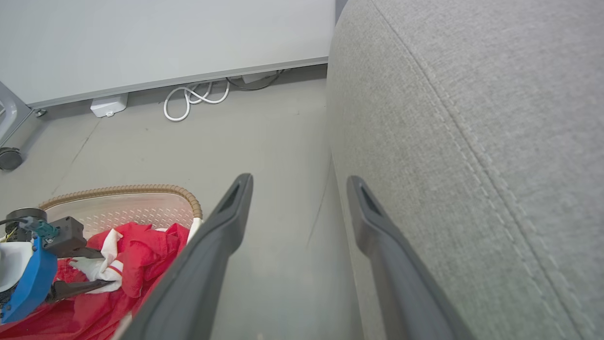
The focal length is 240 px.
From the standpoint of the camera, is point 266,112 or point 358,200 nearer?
point 358,200

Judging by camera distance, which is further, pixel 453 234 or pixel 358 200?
pixel 453 234

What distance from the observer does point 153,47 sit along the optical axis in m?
0.578

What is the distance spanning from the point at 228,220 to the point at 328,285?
1.168 feet

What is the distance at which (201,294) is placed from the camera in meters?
0.061

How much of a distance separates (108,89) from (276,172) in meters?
0.556

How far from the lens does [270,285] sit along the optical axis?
0.392 metres

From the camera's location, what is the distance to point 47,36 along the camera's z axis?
0.518 m

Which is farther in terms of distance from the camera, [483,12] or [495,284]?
[483,12]

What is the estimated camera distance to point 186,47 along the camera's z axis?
58.9cm

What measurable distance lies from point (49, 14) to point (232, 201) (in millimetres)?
756

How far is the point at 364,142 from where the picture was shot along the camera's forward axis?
7.86 inches

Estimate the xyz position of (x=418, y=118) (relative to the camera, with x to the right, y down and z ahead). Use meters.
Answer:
(0.071, -0.032, 0.144)

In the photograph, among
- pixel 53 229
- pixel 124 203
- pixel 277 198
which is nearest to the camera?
pixel 53 229

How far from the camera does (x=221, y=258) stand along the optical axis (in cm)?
7.5

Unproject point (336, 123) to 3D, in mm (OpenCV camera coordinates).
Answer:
(44, -61, 310)

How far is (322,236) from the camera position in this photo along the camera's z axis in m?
0.435

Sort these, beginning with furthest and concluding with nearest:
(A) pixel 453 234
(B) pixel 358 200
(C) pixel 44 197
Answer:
1. (C) pixel 44 197
2. (A) pixel 453 234
3. (B) pixel 358 200

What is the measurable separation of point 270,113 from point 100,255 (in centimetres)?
47.0

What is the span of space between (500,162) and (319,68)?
2.389ft

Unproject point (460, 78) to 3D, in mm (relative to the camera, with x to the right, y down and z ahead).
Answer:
(92, -53, 135)

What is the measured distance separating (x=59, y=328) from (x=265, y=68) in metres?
0.659

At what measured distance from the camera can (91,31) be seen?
52.7 centimetres
